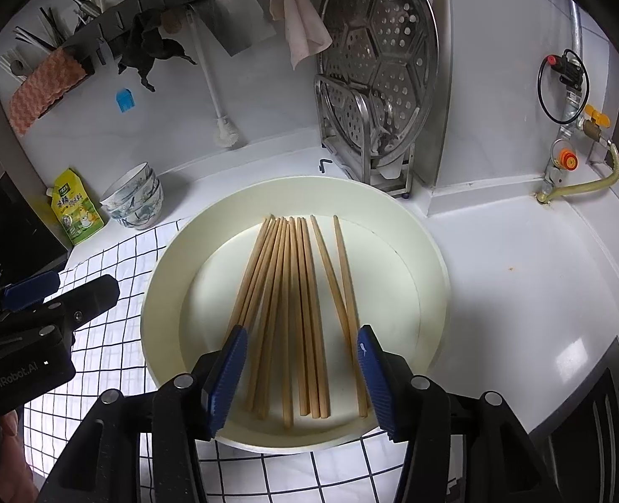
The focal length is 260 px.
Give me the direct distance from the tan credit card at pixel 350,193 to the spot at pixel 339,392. I can't spot any tan credit card.
how far between the spot at pixel 365,265 and the spot at pixel 126,230 Somewhere around 47.6 cm.
